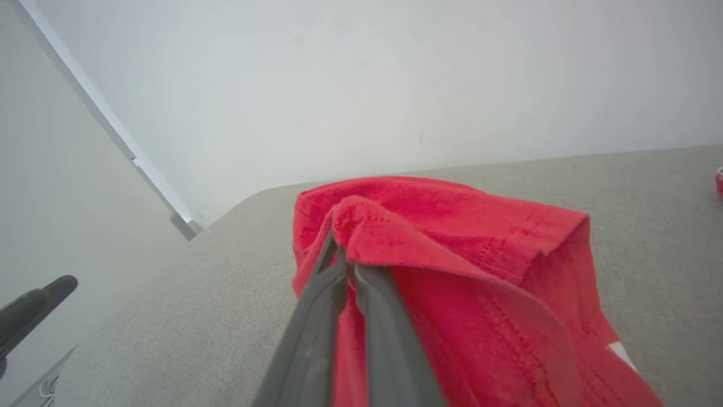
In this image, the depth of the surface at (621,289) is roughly nineteen centimetres.
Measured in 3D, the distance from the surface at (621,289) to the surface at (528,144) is thirty centimetres.
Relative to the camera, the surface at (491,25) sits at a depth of thirty-seven centimetres.
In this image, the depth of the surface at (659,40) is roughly thirty centimetres.
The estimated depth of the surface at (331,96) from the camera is fifty-three centimetres.
